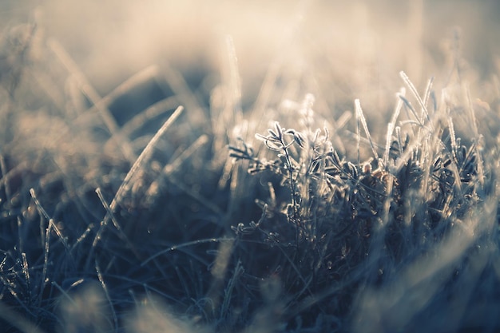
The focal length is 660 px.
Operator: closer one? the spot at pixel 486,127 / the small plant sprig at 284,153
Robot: the small plant sprig at 284,153
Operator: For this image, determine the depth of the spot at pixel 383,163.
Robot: 308 mm
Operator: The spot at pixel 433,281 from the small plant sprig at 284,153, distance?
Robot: 87 mm
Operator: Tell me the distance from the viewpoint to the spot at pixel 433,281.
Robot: 283 mm
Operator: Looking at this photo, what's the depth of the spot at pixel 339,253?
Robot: 324 mm
